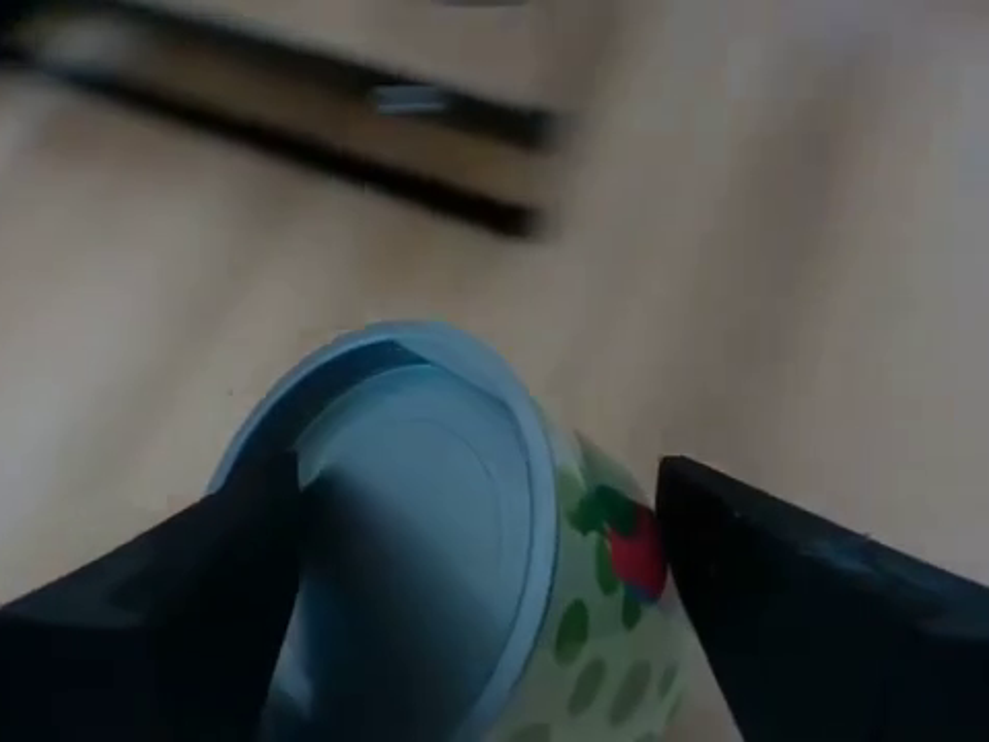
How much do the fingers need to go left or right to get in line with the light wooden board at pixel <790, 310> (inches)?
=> Right 3.2 inches
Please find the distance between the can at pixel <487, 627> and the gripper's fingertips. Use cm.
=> 2.7 centimeters
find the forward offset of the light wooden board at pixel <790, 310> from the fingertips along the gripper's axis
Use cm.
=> 7.3 centimeters
